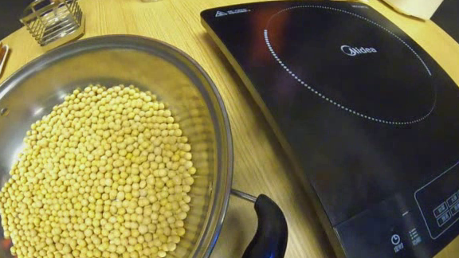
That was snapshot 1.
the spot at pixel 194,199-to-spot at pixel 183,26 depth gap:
14.6 cm
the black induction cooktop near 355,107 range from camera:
18.8 cm
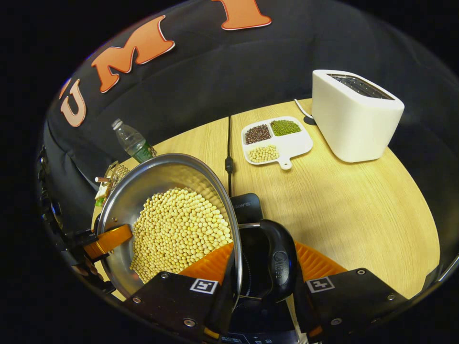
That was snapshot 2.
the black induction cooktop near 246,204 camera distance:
21.1 cm
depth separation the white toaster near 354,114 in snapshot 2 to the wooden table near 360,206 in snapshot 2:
2.5 cm
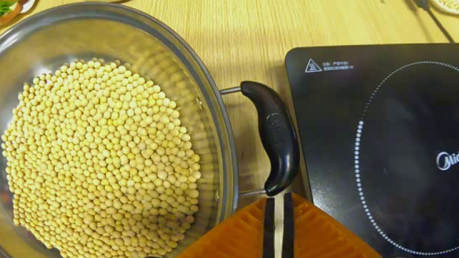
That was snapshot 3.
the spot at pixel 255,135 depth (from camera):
22.1 cm
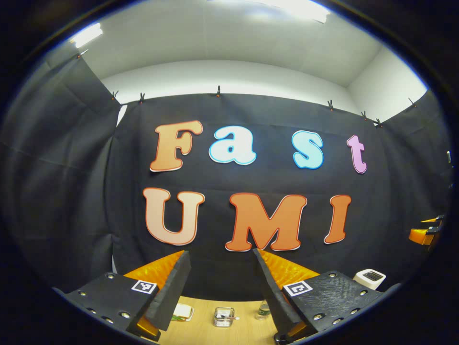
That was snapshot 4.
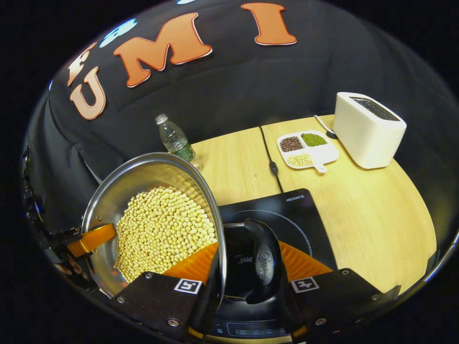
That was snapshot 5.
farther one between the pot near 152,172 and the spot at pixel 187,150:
the spot at pixel 187,150
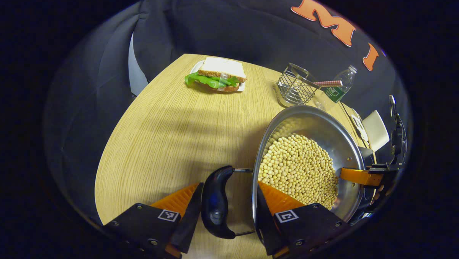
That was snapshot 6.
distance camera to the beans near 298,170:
18.0 cm
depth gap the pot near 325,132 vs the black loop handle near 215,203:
11.0 cm
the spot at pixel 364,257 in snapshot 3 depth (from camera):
8.1 cm
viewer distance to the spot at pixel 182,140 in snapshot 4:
53.0 cm
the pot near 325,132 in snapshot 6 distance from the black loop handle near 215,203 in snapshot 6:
25.3 cm
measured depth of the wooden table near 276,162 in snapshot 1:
20.7 cm
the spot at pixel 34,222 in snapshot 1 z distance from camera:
15.6 cm
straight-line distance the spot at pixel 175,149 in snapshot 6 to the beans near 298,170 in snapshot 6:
21.3 cm
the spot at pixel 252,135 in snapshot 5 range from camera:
53.3 cm
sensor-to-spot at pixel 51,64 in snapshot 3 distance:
21.2 cm
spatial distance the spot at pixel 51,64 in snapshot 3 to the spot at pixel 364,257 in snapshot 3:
28.5 cm
